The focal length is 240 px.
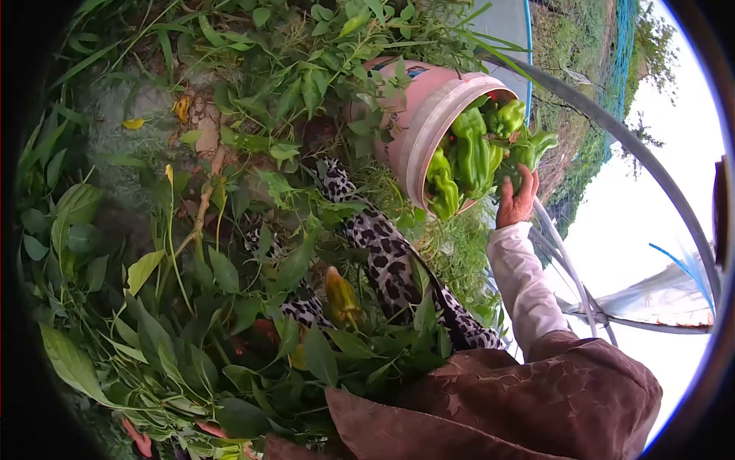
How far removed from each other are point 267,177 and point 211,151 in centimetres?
25.5

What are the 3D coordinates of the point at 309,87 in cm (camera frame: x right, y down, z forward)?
(-10.3, -20.7, 33.1)

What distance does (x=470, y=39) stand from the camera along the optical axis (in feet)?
1.13

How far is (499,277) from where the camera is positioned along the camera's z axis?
36.5 centimetres

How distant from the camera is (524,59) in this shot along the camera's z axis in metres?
0.35

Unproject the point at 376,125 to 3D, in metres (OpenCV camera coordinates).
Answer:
(0.005, -0.170, 0.427)

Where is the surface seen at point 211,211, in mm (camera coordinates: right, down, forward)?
(-439, -10, 530)

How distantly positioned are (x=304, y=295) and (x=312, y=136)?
0.39 meters

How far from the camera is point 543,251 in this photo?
103.9 cm

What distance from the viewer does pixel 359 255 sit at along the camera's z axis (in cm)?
49.5

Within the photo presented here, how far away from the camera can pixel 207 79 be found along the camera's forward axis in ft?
1.09

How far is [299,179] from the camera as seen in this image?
2.067 feet

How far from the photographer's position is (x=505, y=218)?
1.213ft

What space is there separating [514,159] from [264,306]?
49.9cm

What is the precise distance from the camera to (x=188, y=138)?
1.216 feet
